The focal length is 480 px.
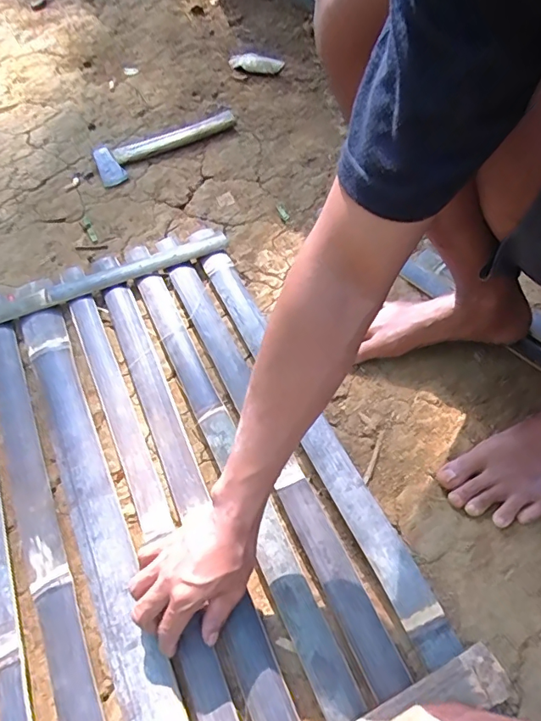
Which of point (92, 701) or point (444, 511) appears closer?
point (92, 701)

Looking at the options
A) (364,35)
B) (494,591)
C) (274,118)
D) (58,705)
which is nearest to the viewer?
(364,35)

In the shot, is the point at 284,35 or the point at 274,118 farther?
the point at 284,35

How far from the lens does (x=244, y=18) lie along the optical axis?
1.132 metres

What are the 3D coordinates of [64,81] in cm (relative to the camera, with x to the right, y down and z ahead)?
(-42.6, -57.7, 99.7)

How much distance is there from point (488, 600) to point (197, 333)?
0.470 m

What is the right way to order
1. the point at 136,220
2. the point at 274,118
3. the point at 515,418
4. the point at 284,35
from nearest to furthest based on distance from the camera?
1. the point at 515,418
2. the point at 136,220
3. the point at 274,118
4. the point at 284,35

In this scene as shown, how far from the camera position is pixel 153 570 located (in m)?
0.445

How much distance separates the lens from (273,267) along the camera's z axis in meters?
0.732

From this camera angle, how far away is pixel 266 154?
0.867 meters

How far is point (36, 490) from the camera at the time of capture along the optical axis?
0.555m

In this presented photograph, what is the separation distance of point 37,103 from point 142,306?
57.8 centimetres

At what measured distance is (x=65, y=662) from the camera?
45.8cm

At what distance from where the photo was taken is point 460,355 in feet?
2.054

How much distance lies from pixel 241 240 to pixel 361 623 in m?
0.551

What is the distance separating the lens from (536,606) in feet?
1.570

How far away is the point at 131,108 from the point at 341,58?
747 millimetres

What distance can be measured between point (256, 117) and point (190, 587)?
2.749 feet

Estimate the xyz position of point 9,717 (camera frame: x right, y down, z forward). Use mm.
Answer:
(-238, 326, 439)

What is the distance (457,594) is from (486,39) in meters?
0.478

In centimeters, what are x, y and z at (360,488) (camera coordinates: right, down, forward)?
(9.9, 14.0, 52.9)

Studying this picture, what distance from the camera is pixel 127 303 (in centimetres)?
69.4

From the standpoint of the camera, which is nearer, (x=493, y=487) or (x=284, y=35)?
(x=493, y=487)
